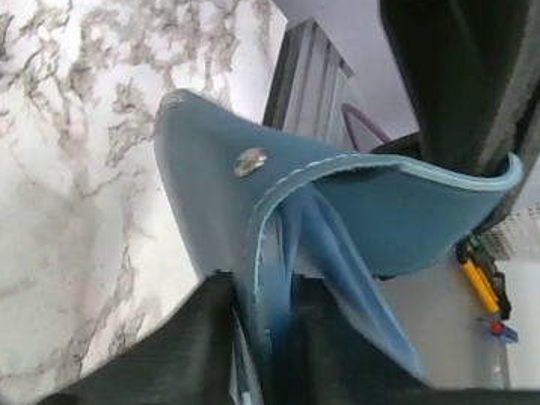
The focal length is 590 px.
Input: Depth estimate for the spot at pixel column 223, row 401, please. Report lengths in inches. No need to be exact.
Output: roughly 5 inches
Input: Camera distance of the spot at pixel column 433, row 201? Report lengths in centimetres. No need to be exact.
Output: roughly 13 centimetres
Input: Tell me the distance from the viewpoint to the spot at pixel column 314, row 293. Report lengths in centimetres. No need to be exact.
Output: roughly 12 centimetres
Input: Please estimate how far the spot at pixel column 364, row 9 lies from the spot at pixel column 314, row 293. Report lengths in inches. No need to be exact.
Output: roughly 23 inches
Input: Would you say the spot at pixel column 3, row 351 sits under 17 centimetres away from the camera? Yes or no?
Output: no
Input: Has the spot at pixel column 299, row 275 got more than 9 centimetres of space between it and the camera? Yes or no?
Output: yes
